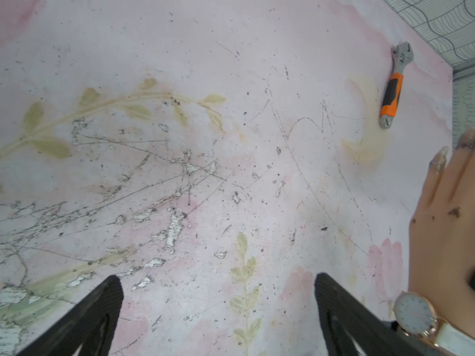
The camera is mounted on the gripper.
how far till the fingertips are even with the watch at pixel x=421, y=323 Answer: That'd be 2.9 cm.
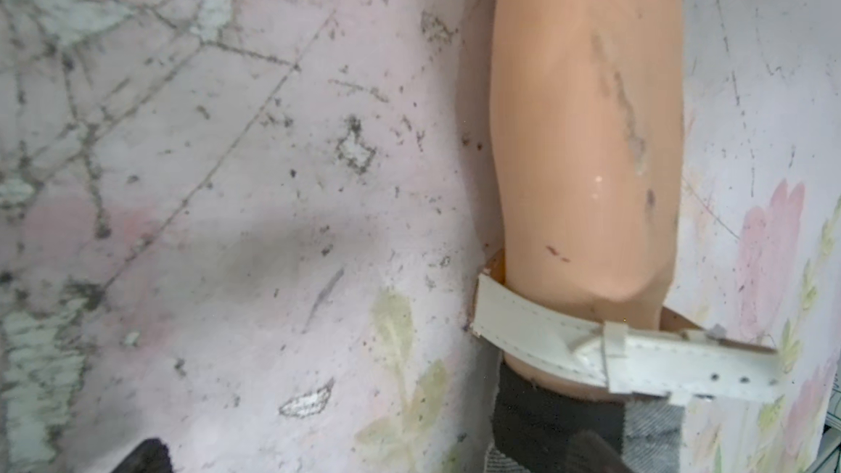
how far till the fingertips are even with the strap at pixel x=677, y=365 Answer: That'd be 2.1 cm.
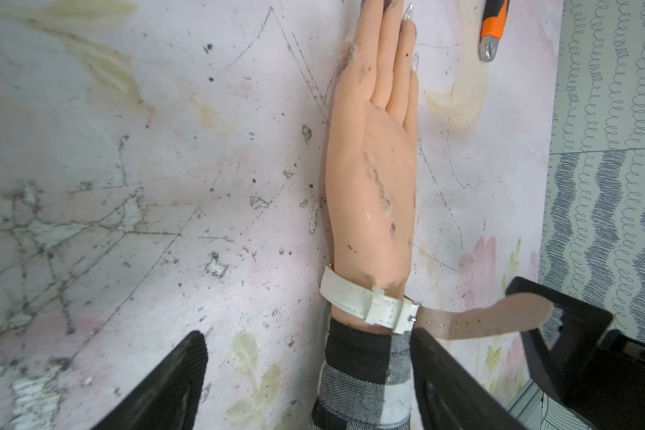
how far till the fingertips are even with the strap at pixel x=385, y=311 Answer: That'd be 3.8 cm.
